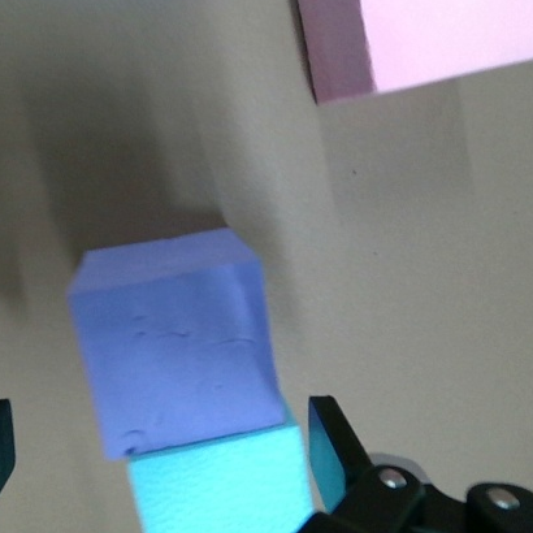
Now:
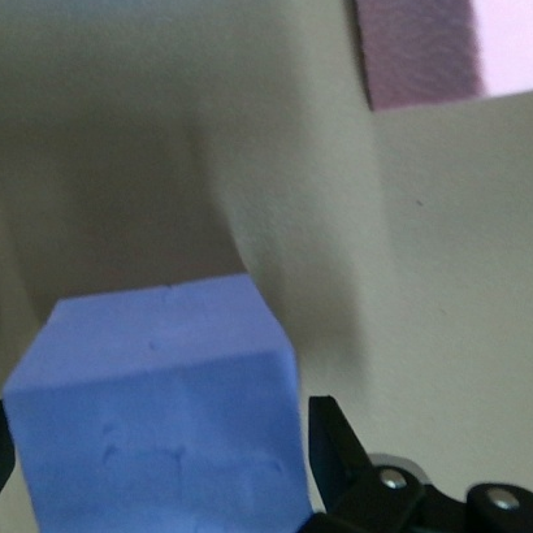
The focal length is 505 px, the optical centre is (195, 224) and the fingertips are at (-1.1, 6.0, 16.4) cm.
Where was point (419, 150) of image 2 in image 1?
[352, 132]
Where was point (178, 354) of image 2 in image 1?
[184, 268]
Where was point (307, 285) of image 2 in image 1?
[272, 236]
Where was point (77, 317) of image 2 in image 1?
[105, 258]
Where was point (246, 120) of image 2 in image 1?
[224, 109]
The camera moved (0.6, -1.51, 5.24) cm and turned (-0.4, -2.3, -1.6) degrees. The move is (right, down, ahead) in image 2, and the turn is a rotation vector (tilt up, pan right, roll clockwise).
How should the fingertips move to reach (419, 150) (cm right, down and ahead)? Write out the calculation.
Same point in image 1: (352, 132)
Lens distortion: small
With the camera's turn undone = (352, 132) rotated by (0.4, 2.3, 1.6) degrees = (377, 132)
Disparity in x = 377 - 419 = -42 px
Pixels from centre = 377 - 195 = 182 px
Depth = (focal length * move right - pixels from centre * move ahead) / disparity = (505 * 0.6 - 182 * 5.24) / (-42) = (303 - 953.68) / (-42) = -650.68 / (-42) = 15.5 cm
Right of the camera = (x - centre x) * depth / focal length = (419 - 195) * 15.5 / 505 = 6.9 cm
Down from the camera = (y - centre y) * depth / focal length = (150 - 224) * 15.5 / 505 = -2.3 cm
From the fingertips = (right, down, depth) - fingertips = (6.9, -2.3, 15.5) - (-1.1, 6.0, 16.4) = (8.0, -8.3, -0.9) cm
Would the fingertips close on that exact spot? no
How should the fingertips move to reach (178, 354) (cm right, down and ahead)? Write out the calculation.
Same point in image 1: (184, 268)
Lens distortion: small
With the camera's turn undone = (184, 268) rotated by (0.4, 2.3, 1.6) degrees = (203, 264)
Disparity in y = 264 - 354 = -90 px
Pixels from centre = 264 - 224 = 40 px
Depth = (focal length * move down - pixels from centre * move ahead) / disparity = (505 * (-1.51) - 40 * 5.24) / (-90) = (-762.55 - 209.6) / (-90) = -972.15 / (-90) = 10.8 cm
Right of the camera = (x - centre x) * depth / focal length = (178 - 195) * 10.8 / 505 = -0.4 cm
Down from the camera = (y - centre y) * depth / focal length = (354 - 224) * 10.8 / 505 = 2.8 cm
From the fingertips = (right, down, depth) - fingertips = (-0.4, 2.8, 10.8) - (-1.1, 6.0, 16.4) = (0.7, -3.2, -5.6) cm
Would the fingertips close on that exact spot? no
